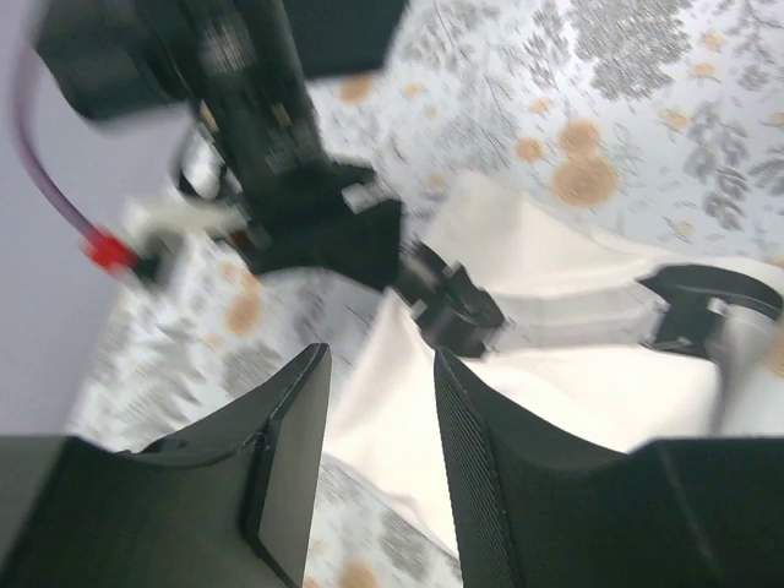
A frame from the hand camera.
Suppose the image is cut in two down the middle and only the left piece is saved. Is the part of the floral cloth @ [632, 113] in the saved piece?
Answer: No
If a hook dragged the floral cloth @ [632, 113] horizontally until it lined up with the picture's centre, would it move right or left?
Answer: Left
